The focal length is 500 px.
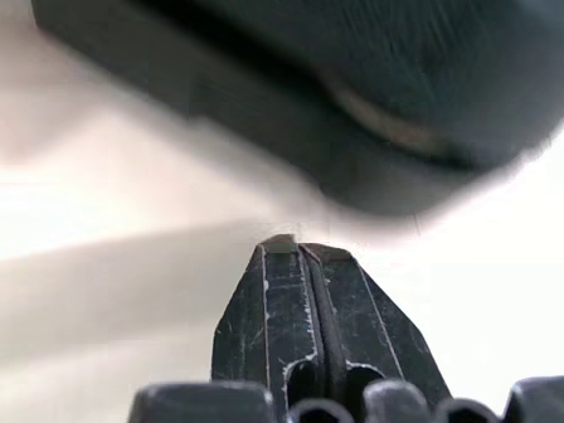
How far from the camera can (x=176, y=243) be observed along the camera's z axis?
0.107 m

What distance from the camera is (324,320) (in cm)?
6.9

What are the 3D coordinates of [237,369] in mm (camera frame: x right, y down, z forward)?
(-5, 19, 60)

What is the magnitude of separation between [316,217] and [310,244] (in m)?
0.032

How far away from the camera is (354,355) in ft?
0.204

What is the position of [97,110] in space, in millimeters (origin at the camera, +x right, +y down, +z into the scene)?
(-45, -25, 121)

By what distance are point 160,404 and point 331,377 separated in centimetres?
2.4

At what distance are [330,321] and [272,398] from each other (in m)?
0.017

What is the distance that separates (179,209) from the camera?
114 millimetres

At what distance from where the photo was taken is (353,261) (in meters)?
0.080

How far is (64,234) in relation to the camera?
0.103 meters

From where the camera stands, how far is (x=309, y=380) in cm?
6.2

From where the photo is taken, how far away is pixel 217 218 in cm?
11.3

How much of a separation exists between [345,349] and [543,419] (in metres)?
0.024

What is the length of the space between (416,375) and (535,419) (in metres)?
0.015

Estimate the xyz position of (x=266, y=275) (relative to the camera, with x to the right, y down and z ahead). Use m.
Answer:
(-0.002, 0.009, 0.073)

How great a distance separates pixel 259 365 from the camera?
60 mm
